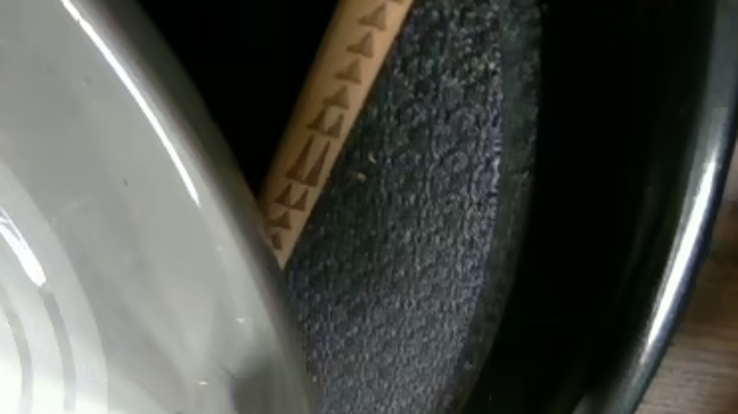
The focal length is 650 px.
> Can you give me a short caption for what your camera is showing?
A patterned wooden stick lies on a dark textured surface between a glossy pale rounded object and a shiny black rim.
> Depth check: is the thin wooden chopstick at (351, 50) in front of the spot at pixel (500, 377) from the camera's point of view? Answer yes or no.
yes
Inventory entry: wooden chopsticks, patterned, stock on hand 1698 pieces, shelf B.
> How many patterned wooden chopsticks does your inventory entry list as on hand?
1698 pieces
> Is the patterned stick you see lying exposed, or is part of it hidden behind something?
Partly hidden
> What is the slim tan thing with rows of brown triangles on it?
It looks like a wooden chopstick or a similar decorated wooden stick.
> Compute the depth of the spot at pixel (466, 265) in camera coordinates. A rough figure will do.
roughly 10cm
